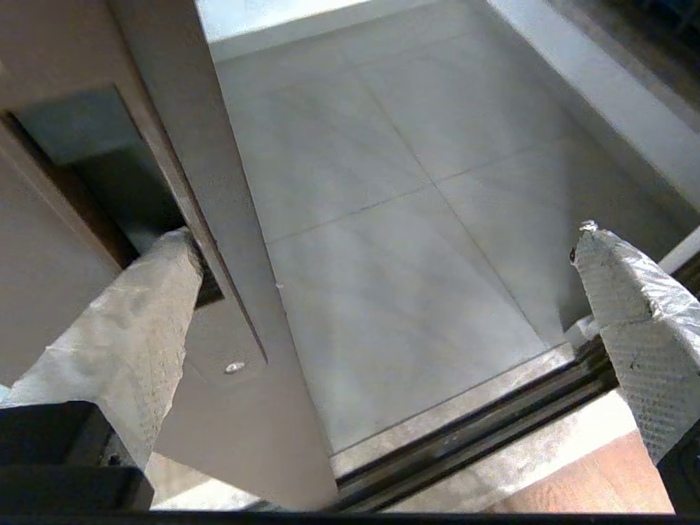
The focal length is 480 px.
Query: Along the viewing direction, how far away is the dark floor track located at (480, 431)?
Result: Approx. 44.1in
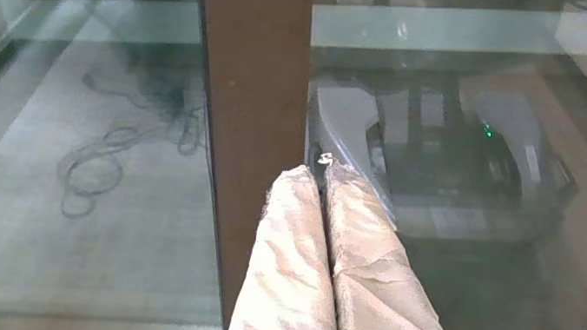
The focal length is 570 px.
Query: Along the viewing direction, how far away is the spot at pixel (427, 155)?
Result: Approx. 23.3in
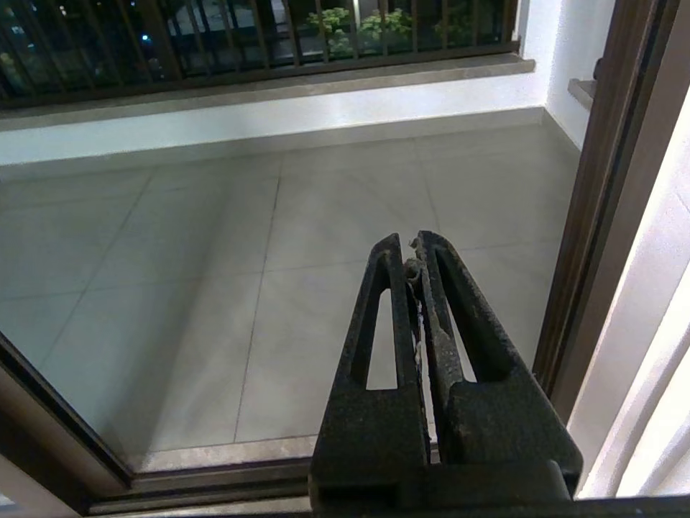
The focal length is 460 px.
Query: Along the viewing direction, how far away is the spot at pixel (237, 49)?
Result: Approx. 82.4in
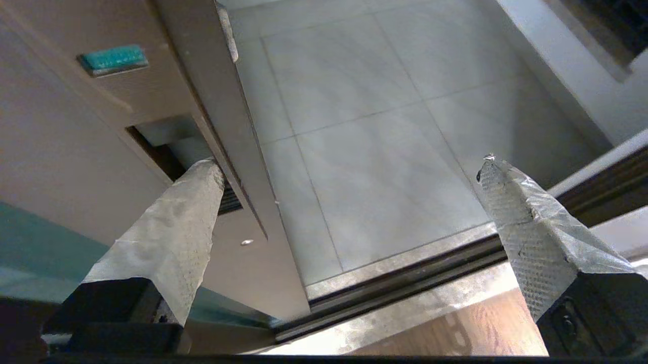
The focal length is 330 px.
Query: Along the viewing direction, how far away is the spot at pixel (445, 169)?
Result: Approx. 52.2in
